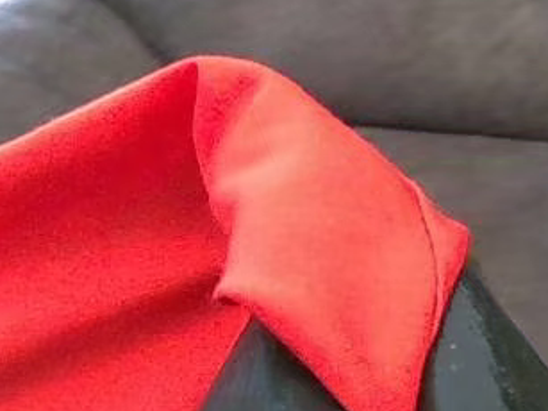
Q1. What is the depth value of the point at (338, 238)? I need it in mm. No need to be exact.
A1. 70

Q2. Given 48 mm, is the point at (191, 322) nearer the camera than that?
A2. no

Q3. What depth would a depth sensor at the camera report for the point at (311, 306)? I need it in mm. No need to be exact.
A3. 64

Q4. Check if the point at (457, 261) is closer to camera than the point at (13, 211).
A4. yes

Q5. Of the point at (393, 297) and the point at (6, 224), which is a longer way from the camera?
A5. point at (6, 224)

Q6. Find the distance between the point at (6, 224) and the point at (338, 238). I need it in mm. No need to be exact.
A6. 61

Q7. If I drew a straight line from the point at (13, 211) to the point at (311, 306), how long would it be? I need it in mm. No need to be exact.
A7. 61

